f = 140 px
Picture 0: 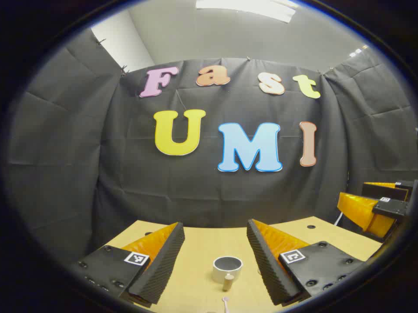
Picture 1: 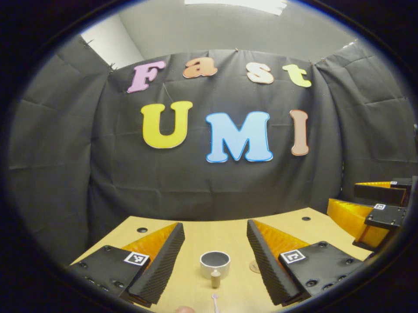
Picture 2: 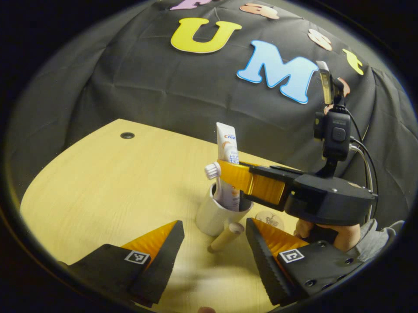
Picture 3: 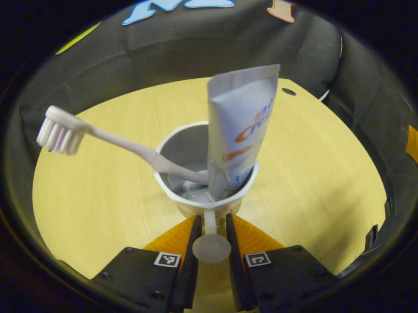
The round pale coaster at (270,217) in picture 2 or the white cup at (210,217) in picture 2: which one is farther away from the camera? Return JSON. {"answer": "round pale coaster"}
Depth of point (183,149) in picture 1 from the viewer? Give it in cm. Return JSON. {"answer_cm": 70.2}
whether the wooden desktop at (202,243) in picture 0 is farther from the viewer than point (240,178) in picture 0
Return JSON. {"answer": false}
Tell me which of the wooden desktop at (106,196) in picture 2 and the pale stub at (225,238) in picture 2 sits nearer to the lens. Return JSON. {"answer": "pale stub"}
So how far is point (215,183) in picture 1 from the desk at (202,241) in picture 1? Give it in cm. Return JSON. {"answer_cm": 33.7}
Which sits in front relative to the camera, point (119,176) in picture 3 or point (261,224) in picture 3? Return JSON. {"answer": "point (261,224) in picture 3"}
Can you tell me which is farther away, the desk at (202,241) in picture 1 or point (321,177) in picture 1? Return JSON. {"answer": "point (321,177) in picture 1"}
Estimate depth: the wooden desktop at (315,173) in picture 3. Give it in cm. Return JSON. {"answer_cm": 21.4}
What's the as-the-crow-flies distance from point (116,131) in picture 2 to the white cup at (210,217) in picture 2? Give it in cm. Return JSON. {"answer_cm": 54.2}
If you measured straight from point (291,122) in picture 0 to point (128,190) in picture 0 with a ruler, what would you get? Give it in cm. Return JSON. {"answer_cm": 110.5}
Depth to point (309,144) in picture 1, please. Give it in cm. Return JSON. {"answer_cm": 67.1}
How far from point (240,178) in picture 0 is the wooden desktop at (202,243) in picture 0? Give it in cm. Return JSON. {"answer_cm": 42.8}
